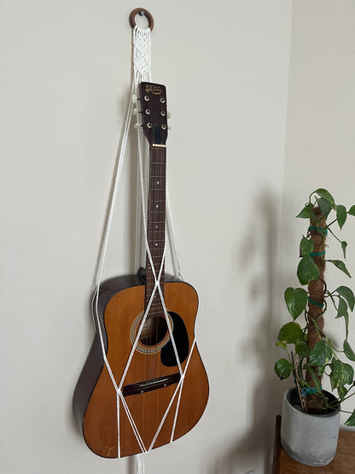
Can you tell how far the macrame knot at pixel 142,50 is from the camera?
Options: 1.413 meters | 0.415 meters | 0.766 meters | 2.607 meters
1.413 meters
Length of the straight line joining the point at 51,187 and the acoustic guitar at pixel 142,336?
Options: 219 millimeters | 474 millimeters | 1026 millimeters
474 millimeters
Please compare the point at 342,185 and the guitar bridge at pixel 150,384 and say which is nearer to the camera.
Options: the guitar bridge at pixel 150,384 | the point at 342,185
the guitar bridge at pixel 150,384
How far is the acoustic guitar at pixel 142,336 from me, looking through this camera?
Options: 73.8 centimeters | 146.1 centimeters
146.1 centimeters
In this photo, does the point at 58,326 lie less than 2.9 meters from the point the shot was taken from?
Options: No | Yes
Yes
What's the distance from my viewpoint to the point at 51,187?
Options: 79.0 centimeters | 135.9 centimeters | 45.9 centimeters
135.9 centimeters
